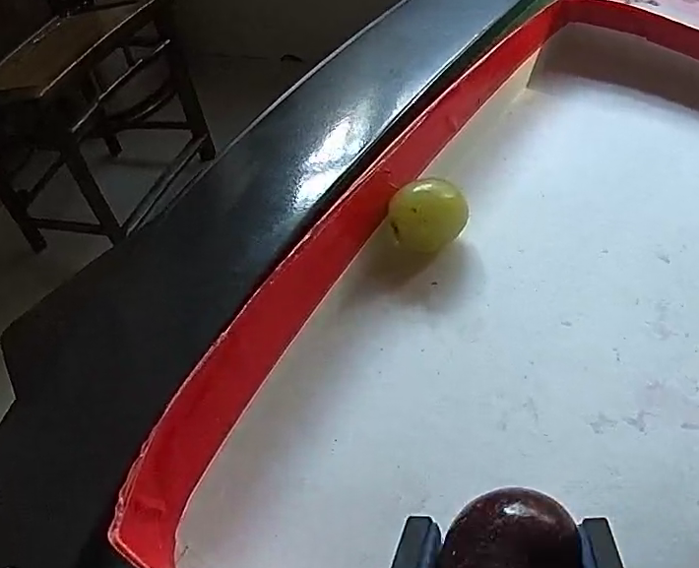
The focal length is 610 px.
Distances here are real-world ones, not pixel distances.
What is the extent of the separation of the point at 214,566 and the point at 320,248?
0.092 metres

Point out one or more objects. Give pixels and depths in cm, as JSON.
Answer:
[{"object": "red-rimmed white tray", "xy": [239, 344], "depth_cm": 15.8}, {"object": "dark purple round plum", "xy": [510, 567], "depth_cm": 9.5}, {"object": "wooden chair", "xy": [52, 78], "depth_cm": 102.0}, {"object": "green grape", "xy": [428, 216], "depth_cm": 18.6}]

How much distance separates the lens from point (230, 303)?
197 millimetres

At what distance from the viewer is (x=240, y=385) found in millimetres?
161

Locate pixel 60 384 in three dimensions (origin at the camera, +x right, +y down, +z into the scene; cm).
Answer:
(-10.1, 2.9, 19.0)

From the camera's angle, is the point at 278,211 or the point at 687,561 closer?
the point at 687,561

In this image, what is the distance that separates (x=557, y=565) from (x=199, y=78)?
6.583ft

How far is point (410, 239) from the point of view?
188 millimetres

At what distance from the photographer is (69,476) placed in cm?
16.7

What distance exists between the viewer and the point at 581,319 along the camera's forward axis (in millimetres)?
172

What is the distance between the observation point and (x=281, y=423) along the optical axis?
16.4cm

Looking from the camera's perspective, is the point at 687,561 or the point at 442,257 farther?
the point at 442,257

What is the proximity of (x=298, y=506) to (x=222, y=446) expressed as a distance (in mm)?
26

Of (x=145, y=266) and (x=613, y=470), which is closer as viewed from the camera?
(x=613, y=470)

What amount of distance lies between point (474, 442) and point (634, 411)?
45mm

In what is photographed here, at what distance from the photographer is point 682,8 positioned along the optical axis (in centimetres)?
31.9

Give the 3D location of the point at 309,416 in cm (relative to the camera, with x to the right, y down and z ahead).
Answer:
(-1.2, 3.6, 16.5)

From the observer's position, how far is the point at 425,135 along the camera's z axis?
8.13 inches
